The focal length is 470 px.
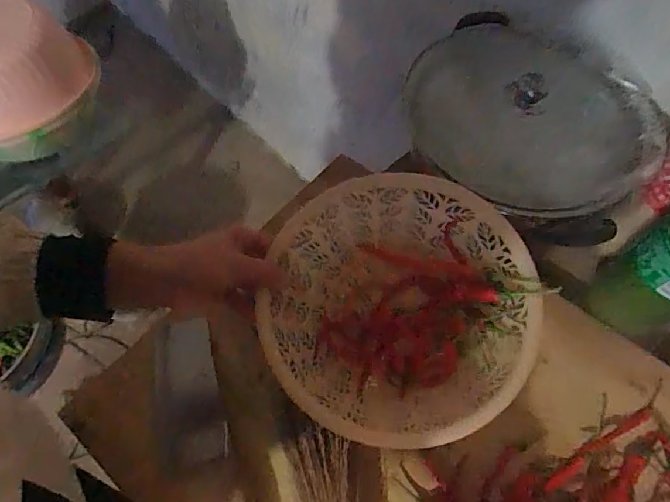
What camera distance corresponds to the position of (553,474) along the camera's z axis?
54.0 centimetres

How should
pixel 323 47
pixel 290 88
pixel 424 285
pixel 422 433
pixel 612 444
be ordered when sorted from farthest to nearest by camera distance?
pixel 290 88, pixel 323 47, pixel 612 444, pixel 424 285, pixel 422 433

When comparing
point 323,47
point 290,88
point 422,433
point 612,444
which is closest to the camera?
point 422,433

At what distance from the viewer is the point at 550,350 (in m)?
0.612

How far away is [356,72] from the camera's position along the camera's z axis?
133.9 centimetres

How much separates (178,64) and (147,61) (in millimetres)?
133

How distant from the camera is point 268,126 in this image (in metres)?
1.620

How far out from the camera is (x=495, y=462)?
0.548m

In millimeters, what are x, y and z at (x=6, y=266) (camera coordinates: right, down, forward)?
(-261, 12, 370)

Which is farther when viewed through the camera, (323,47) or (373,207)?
(323,47)

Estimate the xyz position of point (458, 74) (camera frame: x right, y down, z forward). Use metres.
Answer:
(0.207, -0.296, 0.776)

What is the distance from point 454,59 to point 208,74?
106.4 centimetres

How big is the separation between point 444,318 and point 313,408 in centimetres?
16.7

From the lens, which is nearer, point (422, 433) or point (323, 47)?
point (422, 433)

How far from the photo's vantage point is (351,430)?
0.407m

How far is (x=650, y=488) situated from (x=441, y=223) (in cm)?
39.2

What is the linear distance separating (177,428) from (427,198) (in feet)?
1.387

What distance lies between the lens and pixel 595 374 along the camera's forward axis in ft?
1.954

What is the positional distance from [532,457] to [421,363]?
0.663 ft

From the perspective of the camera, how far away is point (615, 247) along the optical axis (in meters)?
0.662

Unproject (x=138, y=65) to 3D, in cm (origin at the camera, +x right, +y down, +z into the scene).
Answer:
(-71.0, -67.0, 168.2)

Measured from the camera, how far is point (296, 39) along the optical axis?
130.7cm
